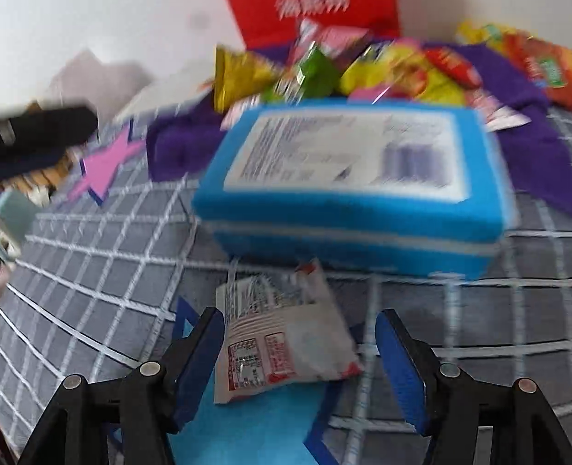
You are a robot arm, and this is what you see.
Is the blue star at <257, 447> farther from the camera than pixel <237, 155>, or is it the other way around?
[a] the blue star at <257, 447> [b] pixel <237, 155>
[b]
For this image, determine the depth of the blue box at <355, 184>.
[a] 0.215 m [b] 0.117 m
[b]
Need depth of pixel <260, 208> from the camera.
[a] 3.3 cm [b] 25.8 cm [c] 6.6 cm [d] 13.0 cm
[d]
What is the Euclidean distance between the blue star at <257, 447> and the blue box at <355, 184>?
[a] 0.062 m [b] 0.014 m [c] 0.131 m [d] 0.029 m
[c]
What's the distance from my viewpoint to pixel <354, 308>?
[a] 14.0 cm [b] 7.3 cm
[a]
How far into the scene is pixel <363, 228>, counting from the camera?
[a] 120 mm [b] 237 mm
[a]
